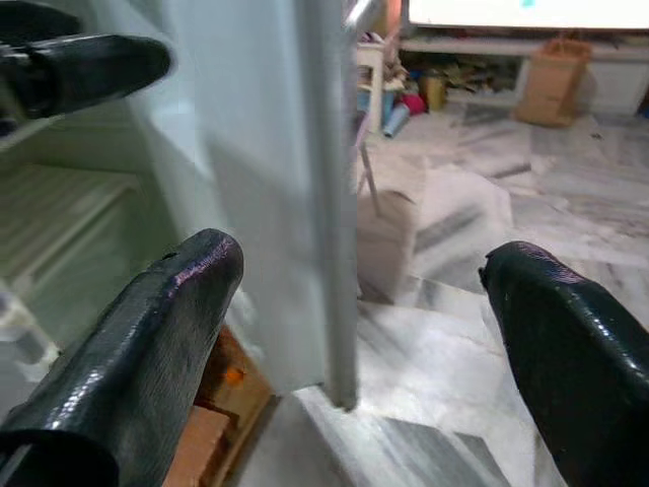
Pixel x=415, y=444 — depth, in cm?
84.2cm
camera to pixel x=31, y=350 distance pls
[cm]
41.1cm
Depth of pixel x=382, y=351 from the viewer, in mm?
1008mm
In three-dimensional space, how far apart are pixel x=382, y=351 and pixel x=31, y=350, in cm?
76.0cm
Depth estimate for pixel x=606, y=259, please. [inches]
48.7in
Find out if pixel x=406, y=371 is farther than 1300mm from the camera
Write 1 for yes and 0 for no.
0
